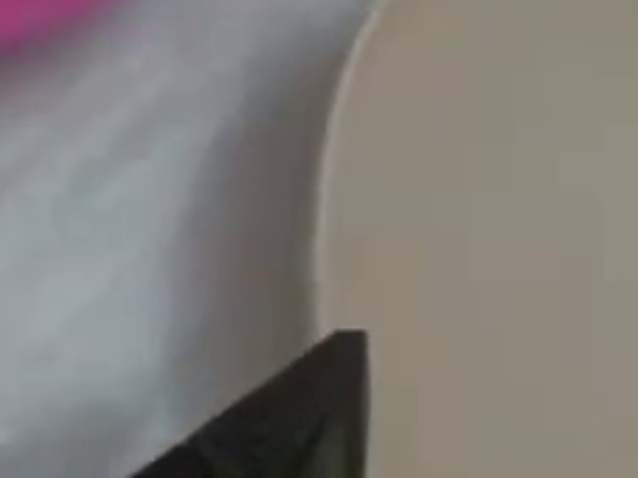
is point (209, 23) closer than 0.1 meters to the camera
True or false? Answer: false
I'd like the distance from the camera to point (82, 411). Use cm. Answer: ~15.0 centimeters
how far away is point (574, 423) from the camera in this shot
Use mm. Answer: ~189 millimeters
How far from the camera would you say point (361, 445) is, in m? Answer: ~0.099 meters
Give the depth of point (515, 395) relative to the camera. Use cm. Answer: ~18.4 centimeters
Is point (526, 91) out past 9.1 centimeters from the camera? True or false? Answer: true
